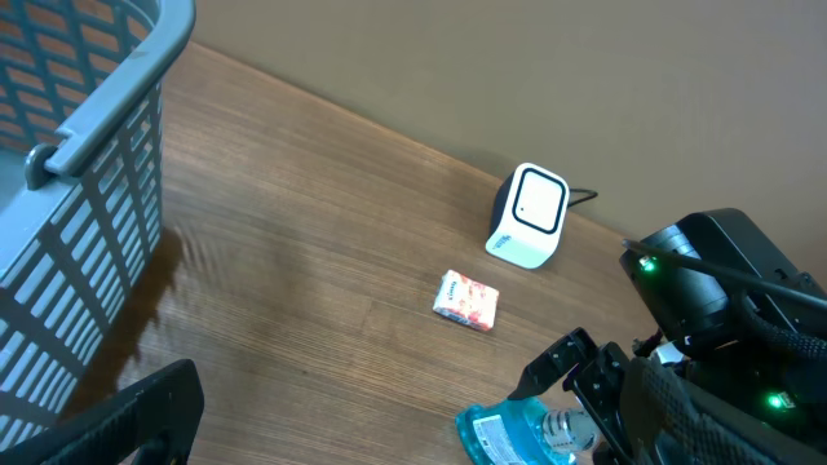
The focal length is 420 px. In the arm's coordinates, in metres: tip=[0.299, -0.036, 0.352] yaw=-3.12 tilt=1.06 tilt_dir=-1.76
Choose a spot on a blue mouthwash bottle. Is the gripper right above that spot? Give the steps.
Blue mouthwash bottle: at (514, 433)
Spot straight below the gripper: below the picture
Offset right in the picture ≈ 0.187 m
Offset up in the picture ≈ 0.025 m
Picture right, in the arm's axes = (cos(yaw), sin(yaw)) = (cos(-3.12), sin(-3.12)) = (-1.000, -0.022)
Picture up, in the arm's axes = (-sin(yaw), cos(yaw)) = (0.022, -1.000)
Move = offset right * picture right + offset up * picture up = 0.187 * (-1.000, -0.022) + 0.025 * (0.022, -1.000) = (-0.186, -0.029) m
Target = tip + move = (0.299, -0.036) + (-0.186, -0.029) = (0.113, -0.065) m
Length of the move = sqrt((-0.186)^2 + (-0.029)^2) = 0.188 m
Lined up (within 0.02 m)? 0.188 >= 0.02, so no
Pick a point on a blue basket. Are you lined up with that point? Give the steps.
Blue basket: at (91, 51)
Spot straight below the gripper: below the picture
Offset right in the picture ≈ -0.197 m
Offset up in the picture ≈ 0.255 m
Picture right, in the arm's axes = (cos(yaw), sin(yaw)) = (cos(-3.12), sin(-3.12)) = (-1.000, -0.022)
Picture up, in the arm's axes = (-sin(yaw), cos(yaw)) = (0.022, -1.000)
Move = offset right * picture right + offset up * picture up = -0.197 * (-1.000, -0.022) + 0.255 * (0.022, -1.000) = (0.203, -0.251) m
Target = tip + move = (0.299, -0.036) + (0.203, -0.251) = (0.502, -0.287) m
Length of the move = sqrt(0.203^2 + (-0.251)^2) = 0.323 m
Lined up (within 0.02 m)? 0.323 >= 0.02, so no
